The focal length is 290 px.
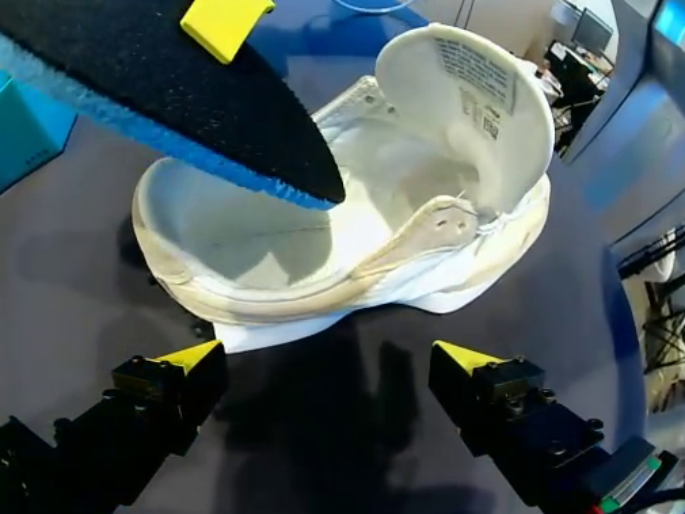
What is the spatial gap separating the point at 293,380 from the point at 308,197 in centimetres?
13.8

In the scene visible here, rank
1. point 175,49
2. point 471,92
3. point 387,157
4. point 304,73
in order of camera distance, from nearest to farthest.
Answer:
point 175,49
point 471,92
point 387,157
point 304,73

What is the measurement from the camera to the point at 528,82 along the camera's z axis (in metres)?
0.057

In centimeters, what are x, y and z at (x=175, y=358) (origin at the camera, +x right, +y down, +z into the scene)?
(-5.1, 3.3, 7.4)

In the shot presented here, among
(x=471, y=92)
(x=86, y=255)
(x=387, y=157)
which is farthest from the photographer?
(x=86, y=255)

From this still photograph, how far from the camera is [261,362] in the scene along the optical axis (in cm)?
17.5

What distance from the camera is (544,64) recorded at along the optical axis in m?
1.418

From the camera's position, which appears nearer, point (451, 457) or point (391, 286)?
point (391, 286)

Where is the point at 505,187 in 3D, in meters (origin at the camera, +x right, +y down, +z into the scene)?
(0.068, -0.027, 0.103)

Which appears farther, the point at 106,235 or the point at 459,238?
the point at 106,235

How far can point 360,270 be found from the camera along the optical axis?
0.109 m

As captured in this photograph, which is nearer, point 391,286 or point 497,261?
point 391,286

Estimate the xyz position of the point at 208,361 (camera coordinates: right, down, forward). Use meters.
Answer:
(-0.044, 0.035, 0.083)

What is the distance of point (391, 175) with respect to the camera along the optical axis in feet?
0.529

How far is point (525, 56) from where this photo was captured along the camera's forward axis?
1.781 metres

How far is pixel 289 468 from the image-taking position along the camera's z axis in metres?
0.149

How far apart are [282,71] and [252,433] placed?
36.9 centimetres

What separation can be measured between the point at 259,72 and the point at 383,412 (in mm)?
198

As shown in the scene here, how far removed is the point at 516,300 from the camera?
20.9 cm

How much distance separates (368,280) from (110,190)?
0.867 ft

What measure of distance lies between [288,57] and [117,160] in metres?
0.249

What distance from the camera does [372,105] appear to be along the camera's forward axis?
0.391 feet

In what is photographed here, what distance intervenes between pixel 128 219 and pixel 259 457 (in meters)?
0.218
